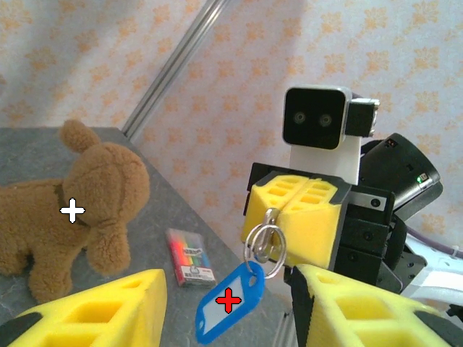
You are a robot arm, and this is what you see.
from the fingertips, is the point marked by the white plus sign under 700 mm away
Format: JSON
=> {"result": true}
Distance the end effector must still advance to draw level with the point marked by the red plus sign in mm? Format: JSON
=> {"result_mm": 10}
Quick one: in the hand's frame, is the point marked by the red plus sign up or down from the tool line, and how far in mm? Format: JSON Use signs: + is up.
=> {"up_mm": -22}
